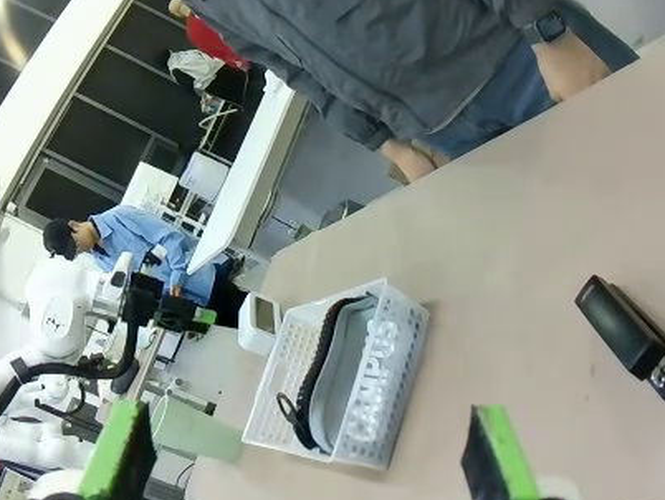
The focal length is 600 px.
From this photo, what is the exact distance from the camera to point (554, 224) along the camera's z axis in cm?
60.4

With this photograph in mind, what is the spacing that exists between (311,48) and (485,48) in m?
0.23

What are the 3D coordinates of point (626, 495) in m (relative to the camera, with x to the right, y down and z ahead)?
(0.219, 0.178, 0.383)

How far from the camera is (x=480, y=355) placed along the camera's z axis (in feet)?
2.13

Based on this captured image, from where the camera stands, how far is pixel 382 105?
0.82 m

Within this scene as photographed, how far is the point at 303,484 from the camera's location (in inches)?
35.82

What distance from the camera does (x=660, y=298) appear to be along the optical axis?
427 millimetres

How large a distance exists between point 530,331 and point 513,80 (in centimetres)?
35.3

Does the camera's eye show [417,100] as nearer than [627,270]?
No

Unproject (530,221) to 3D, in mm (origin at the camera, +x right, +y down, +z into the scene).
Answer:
(222, -31, 652)

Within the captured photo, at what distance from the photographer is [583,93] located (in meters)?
0.62

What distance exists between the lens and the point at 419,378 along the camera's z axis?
29.68 inches

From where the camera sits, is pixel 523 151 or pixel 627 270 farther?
pixel 523 151

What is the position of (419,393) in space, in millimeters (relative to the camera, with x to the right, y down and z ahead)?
(112, 180, 746)

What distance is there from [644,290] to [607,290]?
0.177 ft

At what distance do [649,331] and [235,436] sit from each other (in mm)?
872

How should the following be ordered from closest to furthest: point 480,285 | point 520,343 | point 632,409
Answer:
point 632,409 < point 520,343 < point 480,285

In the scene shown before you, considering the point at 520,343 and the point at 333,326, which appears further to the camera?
the point at 333,326

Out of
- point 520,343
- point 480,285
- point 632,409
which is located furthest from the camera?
point 480,285

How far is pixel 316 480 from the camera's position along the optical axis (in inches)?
34.81

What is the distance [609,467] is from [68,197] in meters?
6.74

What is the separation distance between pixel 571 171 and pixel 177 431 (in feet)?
2.58

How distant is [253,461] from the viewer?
108.0 cm
